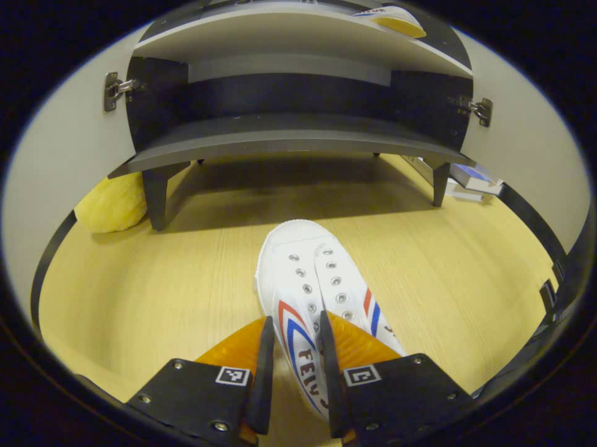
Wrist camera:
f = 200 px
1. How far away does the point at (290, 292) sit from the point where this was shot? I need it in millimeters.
145 mm
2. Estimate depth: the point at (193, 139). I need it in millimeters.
181 mm
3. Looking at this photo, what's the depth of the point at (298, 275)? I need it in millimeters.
158 mm
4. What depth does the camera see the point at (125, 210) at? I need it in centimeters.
20.0 cm
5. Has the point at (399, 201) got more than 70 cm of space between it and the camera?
No
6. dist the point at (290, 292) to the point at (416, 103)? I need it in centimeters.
45.6 cm
